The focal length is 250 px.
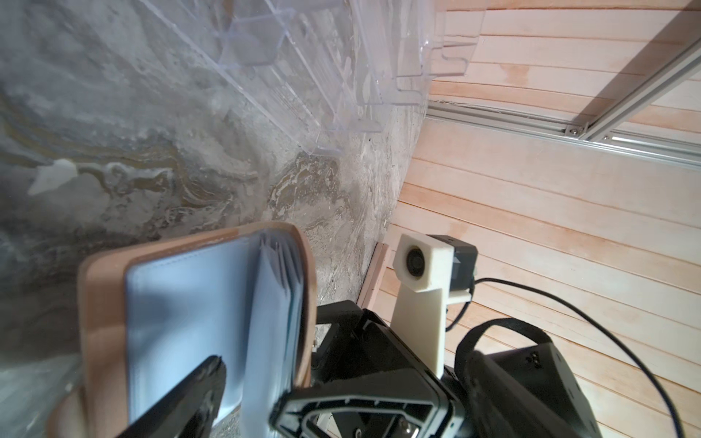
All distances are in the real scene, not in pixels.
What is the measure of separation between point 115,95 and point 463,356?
0.274m

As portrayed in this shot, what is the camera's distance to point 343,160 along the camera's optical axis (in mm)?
267

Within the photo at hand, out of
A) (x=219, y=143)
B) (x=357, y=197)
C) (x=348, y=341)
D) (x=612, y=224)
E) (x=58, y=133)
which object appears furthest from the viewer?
(x=612, y=224)

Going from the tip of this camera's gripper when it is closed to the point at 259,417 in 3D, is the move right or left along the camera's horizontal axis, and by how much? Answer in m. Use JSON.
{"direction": "left", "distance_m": 0.036}

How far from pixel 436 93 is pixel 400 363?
68.2 centimetres

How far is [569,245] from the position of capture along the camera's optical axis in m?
0.602

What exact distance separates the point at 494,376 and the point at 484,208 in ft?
2.245

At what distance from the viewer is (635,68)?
0.427m

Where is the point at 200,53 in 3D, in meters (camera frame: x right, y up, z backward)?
(-0.060, 0.069, -0.104)

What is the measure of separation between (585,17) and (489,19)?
0.134 meters

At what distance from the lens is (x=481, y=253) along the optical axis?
2.168 ft

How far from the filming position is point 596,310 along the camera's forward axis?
1.901 feet

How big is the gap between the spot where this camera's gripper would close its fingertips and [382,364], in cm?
8.7

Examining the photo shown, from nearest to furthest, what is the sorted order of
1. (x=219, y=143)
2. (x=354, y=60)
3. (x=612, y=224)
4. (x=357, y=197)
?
(x=219, y=143)
(x=354, y=60)
(x=357, y=197)
(x=612, y=224)

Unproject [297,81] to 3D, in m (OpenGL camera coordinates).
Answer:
(-0.031, 0.090, -0.163)

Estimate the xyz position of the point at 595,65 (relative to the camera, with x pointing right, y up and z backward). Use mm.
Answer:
(460, 274, -447)

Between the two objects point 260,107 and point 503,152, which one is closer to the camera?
point 260,107

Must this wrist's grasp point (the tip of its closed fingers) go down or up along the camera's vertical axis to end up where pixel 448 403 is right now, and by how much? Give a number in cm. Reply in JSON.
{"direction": "down", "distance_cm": 4.3}

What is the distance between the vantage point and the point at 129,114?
0.291 ft

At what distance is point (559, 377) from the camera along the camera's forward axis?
0.518ft

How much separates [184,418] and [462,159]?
2.488 ft

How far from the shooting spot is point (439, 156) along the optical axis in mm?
705

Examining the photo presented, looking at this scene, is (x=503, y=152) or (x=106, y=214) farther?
(x=503, y=152)

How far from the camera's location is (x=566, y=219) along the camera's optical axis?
0.607 metres

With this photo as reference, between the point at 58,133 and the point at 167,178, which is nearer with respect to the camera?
the point at 58,133

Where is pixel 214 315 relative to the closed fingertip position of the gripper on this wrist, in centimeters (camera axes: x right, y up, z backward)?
(-5.6, 1.4, -1.5)

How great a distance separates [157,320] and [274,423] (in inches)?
2.59
